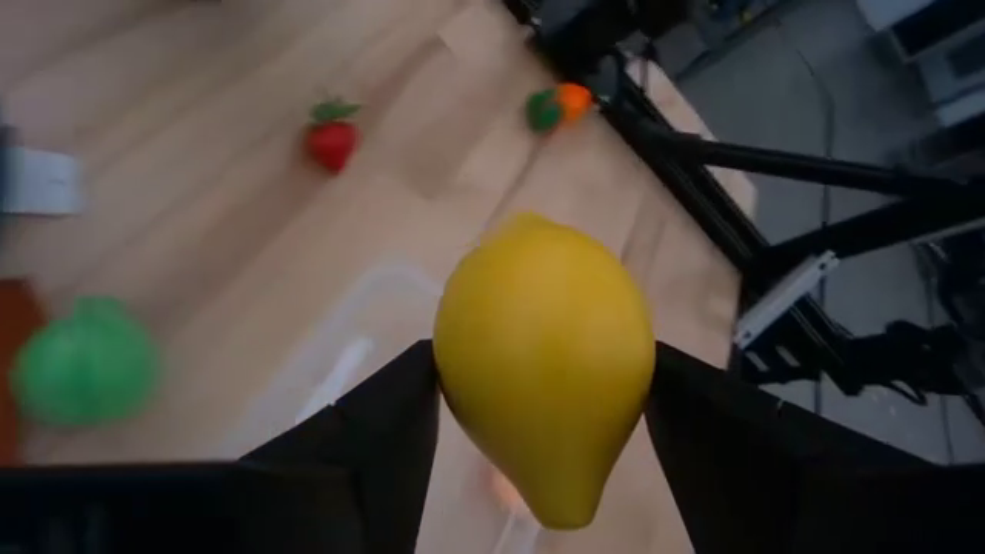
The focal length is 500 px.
(1) A person stands across from the camera looking straight at it. To that person, is the green fruit @ x=85, y=362 on the left or right side of the yellow toy lemon?
Solution: right
(2) If the yellow toy lemon and the green fruit @ x=85, y=362 were packed into a tray keeping their left-to-right order from the photo, which end would the green fruit @ x=85, y=362 go in, right or left?
Solution: left
(3) Consider two claims. First: the green fruit @ x=85, y=362 is farther from the lens than the yellow toy lemon. Second: the yellow toy lemon is farther from the lens than the green fruit @ x=85, y=362. Which one is wrong, the first claim or the second claim?
Solution: the second claim
